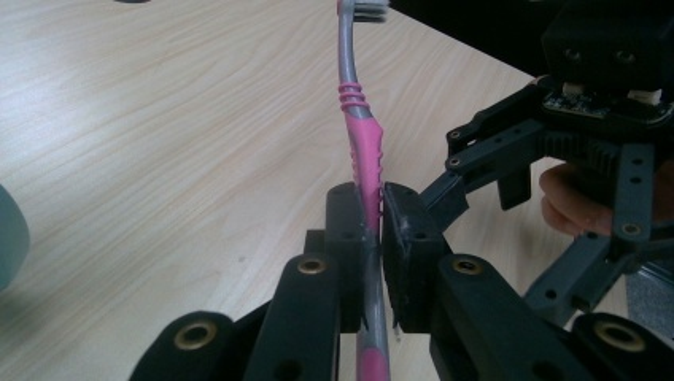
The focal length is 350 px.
Estimate depth: the spot at pixel x=635, y=96. Use inches. Leave out the unit.

5.6

Does the spot at pixel x=23, y=362 lie farther from the camera than the spot at pixel x=220, y=186? Reply YES or NO.

NO

How far from the camera would you say the spot at pixel x=298, y=100 is, in inches? Leave out the unit.

11.8

Now find how far the spot at pixel x=304, y=275 is from the spot at pixel x=298, y=100. Use inches. Leave out the unit.

9.8

Which is closer to the camera if you compare the spot at pixel x=304, y=275 and the spot at pixel x=188, y=194?

spot at pixel x=304, y=275

what is distance of the spot at pixel x=404, y=230 to the camera
Use inches. Leave out the unit.

3.1

